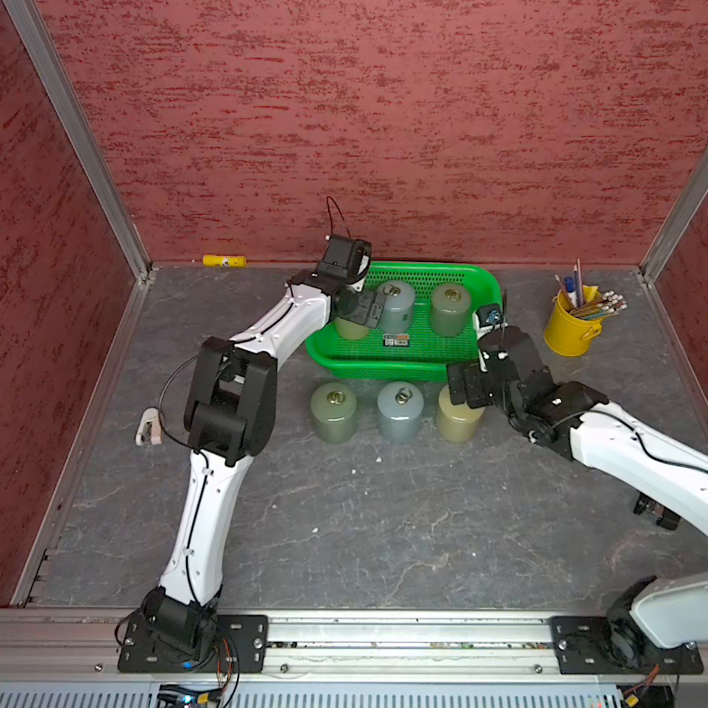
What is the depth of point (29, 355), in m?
0.867
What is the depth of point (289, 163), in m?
1.058
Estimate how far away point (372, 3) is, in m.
0.824
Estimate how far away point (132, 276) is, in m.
1.256
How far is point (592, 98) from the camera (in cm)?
94.9
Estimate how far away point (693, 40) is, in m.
0.878
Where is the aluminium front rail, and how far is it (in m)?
(314, 670), 0.744 m
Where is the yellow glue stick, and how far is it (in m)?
(228, 260), 1.246 m
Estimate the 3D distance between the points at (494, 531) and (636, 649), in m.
0.248
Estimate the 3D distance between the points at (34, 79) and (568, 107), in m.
0.920
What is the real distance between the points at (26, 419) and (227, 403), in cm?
46.1
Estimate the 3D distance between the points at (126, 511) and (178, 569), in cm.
28.6
